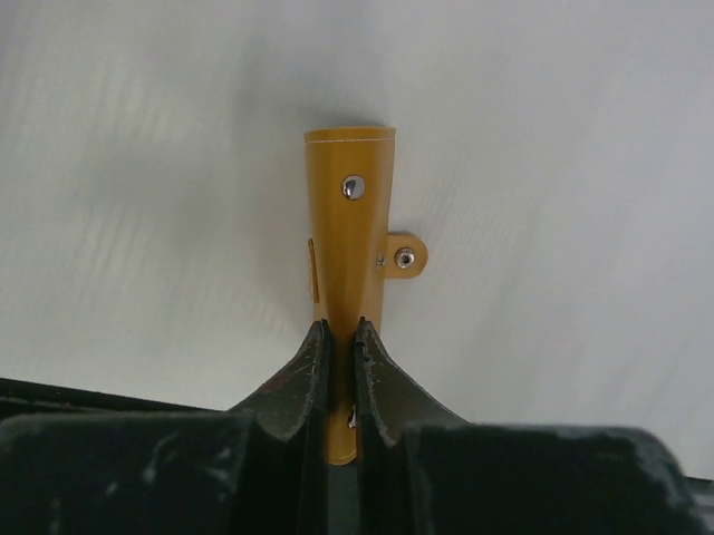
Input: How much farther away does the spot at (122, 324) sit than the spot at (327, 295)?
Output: 5.3 cm.
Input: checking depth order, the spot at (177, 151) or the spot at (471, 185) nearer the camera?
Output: The spot at (177, 151).
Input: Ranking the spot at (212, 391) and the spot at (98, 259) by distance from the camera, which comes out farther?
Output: The spot at (212, 391).
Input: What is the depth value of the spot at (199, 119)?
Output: 16.5 cm.
